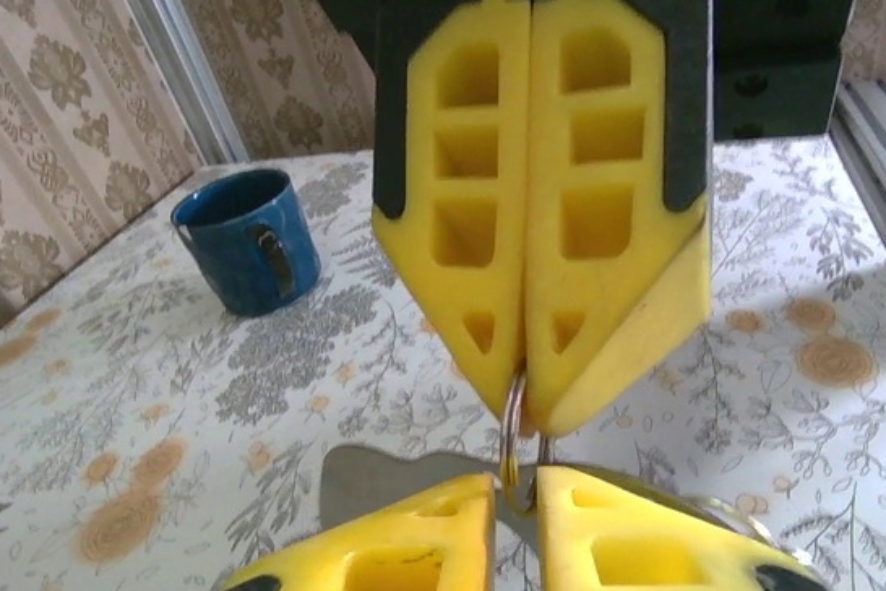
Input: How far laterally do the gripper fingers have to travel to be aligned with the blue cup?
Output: Left 18.3 cm.
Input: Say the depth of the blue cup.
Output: 43.7 cm.
